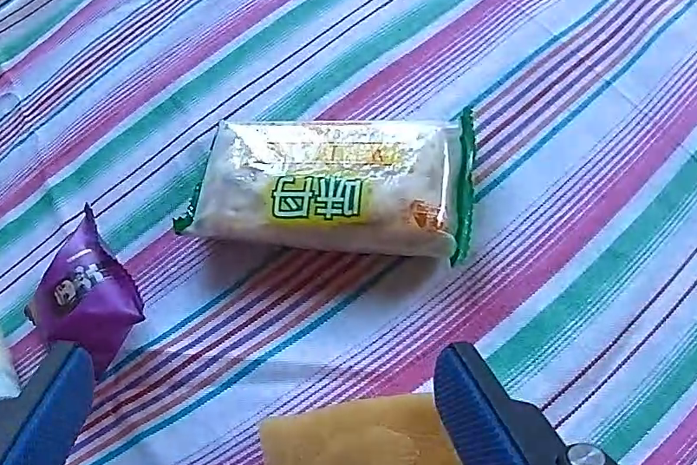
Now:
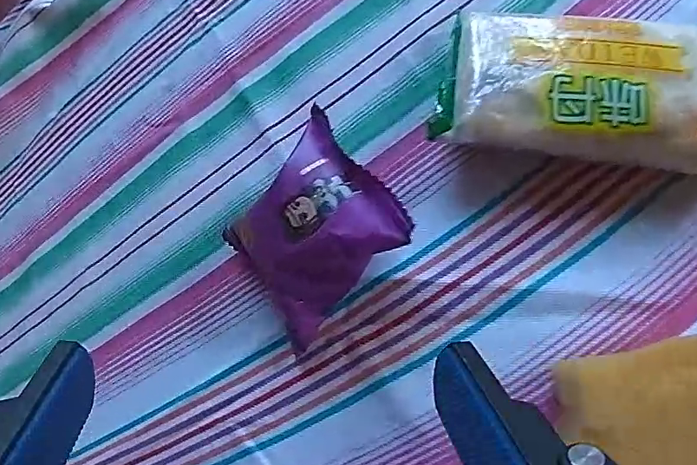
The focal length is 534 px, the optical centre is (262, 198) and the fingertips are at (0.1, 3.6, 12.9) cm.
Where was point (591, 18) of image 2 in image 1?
[337, 121]
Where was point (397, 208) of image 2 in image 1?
[134, 291]
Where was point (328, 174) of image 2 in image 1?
[88, 262]
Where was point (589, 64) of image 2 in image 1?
[316, 164]
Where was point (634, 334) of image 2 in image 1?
[353, 399]
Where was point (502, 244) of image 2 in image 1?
[239, 321]
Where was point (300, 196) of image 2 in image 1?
[65, 280]
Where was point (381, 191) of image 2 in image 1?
[125, 277]
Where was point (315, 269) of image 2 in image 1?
[87, 341]
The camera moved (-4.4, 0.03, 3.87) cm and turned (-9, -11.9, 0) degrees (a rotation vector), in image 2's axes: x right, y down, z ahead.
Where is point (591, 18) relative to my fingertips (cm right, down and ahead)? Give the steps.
In image 1: (337, 121)
Lens distortion: too large to triangulate
Depth ≈ 14.5 cm
Right of the camera ≈ 10.9 cm
Down from the camera ≈ -6.0 cm
From the fingertips = (right, down, depth) - fingertips = (10.9, -6.0, 14.5) - (0.1, 3.6, 12.9) = (10.8, -9.6, 1.6) cm
Between the fingers? no
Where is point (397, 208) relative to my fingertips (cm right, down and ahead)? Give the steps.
In image 1: (134, 291)
Lens distortion: small
Without the rotation = (134, 291) rotated by (9, 11.9, 0) degrees = (248, 205)
Disparity in x = 248 - 397 = -149 px
Pixels from centre = 248 - 262 = -14 px
Depth = (focal length · move right - pixels from centre · move ahead) / disparity = (534 · (-4.4) - (-14) · 3.87) / (-149) = (-2349.6 - (-54.18)) / (-149) = -2295.42 / (-149) = 15.4 cm
Right of the camera = (x - centre x) · depth / focal length = (397 - 262) · 15.4 / 534 = 3.9 cm
Down from the camera = (y - centre y) · depth / focal length = (208 - 198) · 15.4 / 534 = 0.3 cm
From the fingertips = (right, down, depth) - fingertips = (3.9, 0.3, 15.4) - (0.1, 3.6, 12.9) = (3.8, -3.3, 2.5) cm
Between the fingers? no
